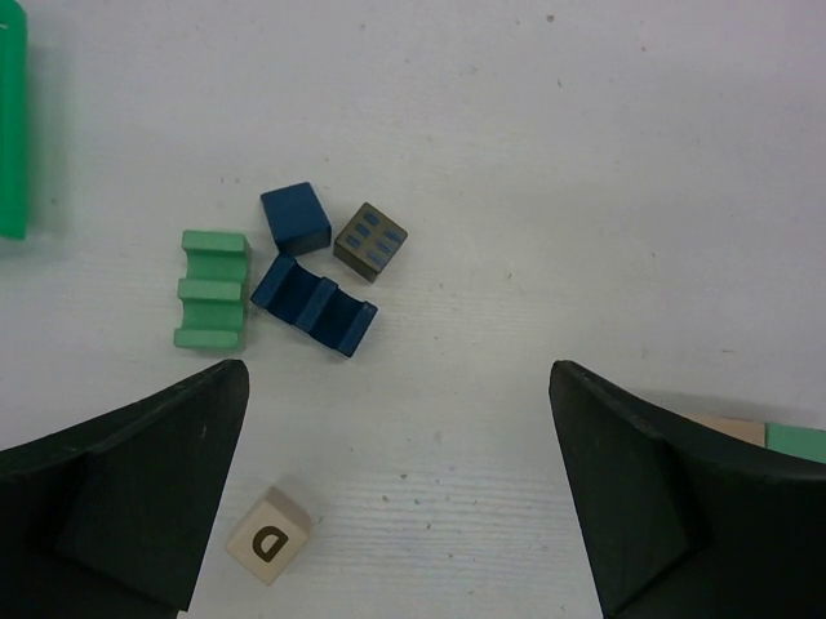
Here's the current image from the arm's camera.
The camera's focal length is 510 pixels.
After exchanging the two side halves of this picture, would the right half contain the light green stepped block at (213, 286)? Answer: Yes
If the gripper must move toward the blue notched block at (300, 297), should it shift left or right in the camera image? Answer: Left
